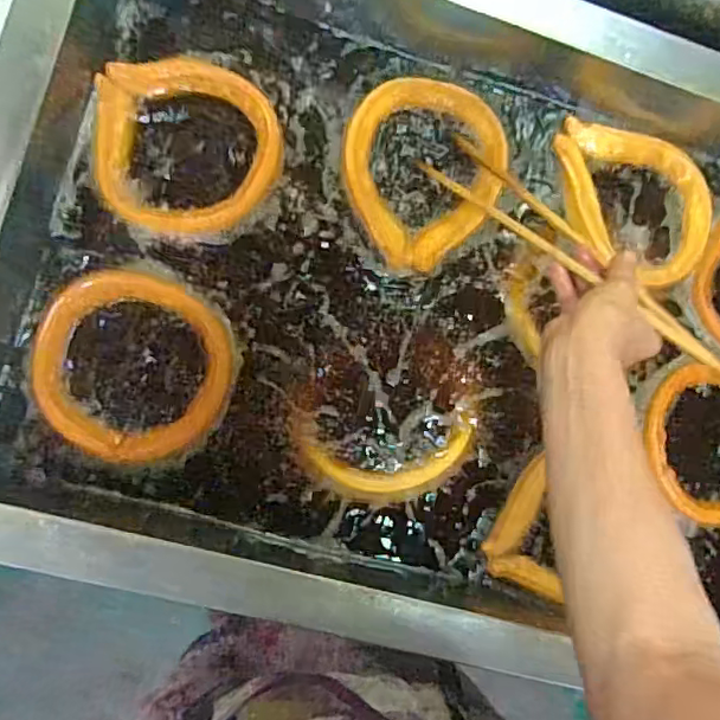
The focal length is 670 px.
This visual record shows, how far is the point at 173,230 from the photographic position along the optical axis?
0.63m

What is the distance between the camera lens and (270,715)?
511 millimetres

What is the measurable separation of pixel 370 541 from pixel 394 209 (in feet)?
1.03

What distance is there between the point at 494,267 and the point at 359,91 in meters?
0.21

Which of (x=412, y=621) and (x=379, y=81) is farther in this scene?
(x=379, y=81)

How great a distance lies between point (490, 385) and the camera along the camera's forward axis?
2.070ft

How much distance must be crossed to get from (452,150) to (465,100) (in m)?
0.05

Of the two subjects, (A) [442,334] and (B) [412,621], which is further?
(A) [442,334]

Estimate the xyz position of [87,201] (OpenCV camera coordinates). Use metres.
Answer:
(-0.237, -0.137, 0.629)

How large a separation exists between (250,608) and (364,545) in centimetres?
12.4

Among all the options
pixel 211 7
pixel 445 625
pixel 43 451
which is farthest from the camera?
pixel 211 7

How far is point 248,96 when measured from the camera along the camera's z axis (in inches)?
25.16

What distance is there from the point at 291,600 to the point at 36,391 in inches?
11.06

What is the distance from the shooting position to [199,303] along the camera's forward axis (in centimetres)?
61.8

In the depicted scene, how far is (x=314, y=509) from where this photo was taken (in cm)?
60.8

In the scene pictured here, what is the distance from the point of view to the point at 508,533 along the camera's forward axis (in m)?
0.61

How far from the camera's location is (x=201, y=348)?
614mm

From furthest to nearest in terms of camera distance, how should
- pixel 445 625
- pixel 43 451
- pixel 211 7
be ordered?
pixel 211 7 → pixel 43 451 → pixel 445 625

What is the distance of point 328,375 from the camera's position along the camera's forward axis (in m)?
0.63

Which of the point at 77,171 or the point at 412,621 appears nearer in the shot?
the point at 412,621

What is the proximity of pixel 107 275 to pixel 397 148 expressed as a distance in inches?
11.43

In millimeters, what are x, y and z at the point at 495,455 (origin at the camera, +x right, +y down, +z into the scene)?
(132, 92, 623)

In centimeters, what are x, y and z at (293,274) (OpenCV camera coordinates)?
(-5.8, -7.7, 63.4)
